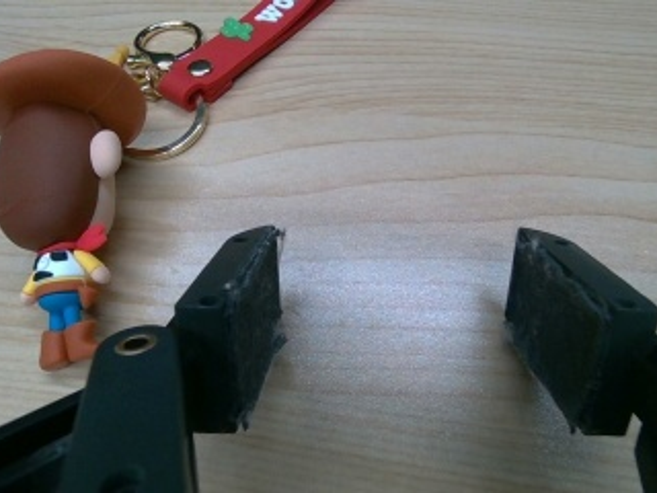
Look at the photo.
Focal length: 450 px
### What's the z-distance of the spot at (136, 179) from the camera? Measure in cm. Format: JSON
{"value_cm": 13.1}

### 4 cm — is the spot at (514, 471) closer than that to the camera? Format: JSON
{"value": false}

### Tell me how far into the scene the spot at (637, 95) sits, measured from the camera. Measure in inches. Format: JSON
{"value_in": 5.5}

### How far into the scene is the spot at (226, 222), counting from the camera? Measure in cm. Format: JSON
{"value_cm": 12.3}

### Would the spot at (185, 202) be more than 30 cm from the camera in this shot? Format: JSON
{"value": false}

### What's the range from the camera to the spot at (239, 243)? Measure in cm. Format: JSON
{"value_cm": 8.8}

